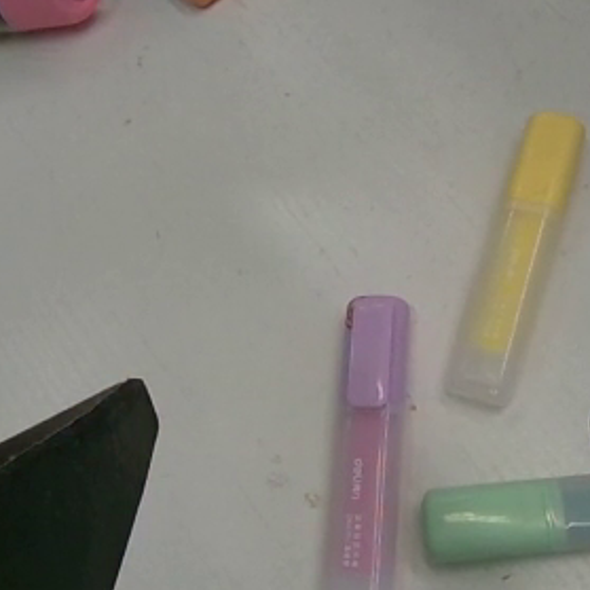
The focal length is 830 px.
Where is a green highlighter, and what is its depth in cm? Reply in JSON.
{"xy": [544, 514], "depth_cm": 26.6}
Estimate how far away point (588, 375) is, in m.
0.299
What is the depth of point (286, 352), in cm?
31.5
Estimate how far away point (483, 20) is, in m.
0.367
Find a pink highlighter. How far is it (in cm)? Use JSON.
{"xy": [366, 491], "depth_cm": 27.7}
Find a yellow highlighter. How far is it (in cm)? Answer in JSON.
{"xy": [521, 250], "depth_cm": 30.4}
